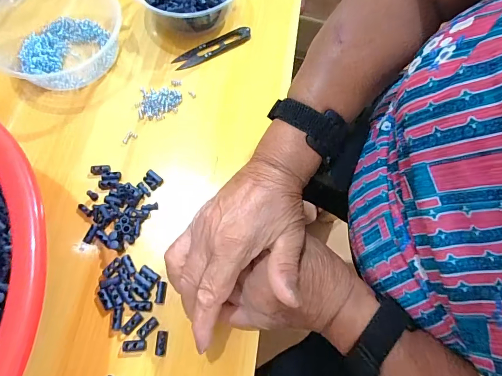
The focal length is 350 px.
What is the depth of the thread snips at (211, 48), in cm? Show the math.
Opposite edges: (173, 63), (250, 28)
Actual size ≈ 10.4 cm
Size in the image = √((250 - 173)² + (63 - 28)²) = 85 px
Depth = focal length × actual size / size in the image = 350 × 10.4 / 85 = 42.8 cm
